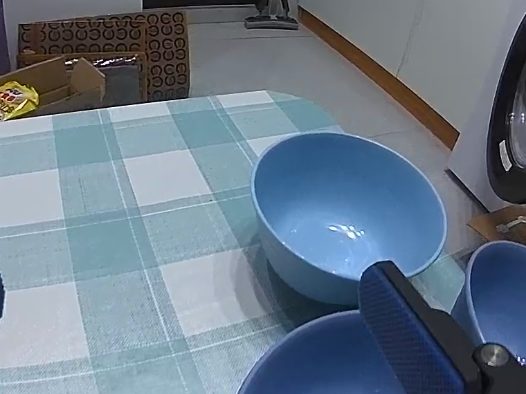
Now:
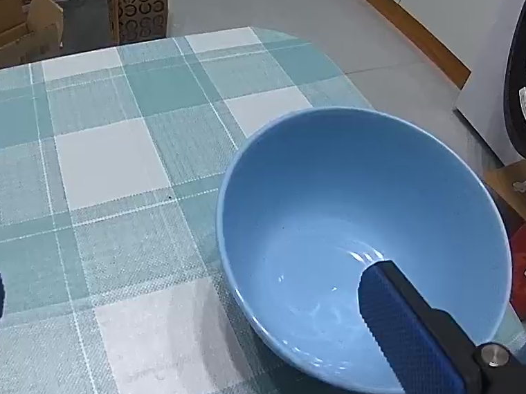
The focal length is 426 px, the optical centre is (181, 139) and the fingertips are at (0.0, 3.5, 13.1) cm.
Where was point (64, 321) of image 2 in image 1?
[137, 274]
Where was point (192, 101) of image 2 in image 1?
[223, 139]
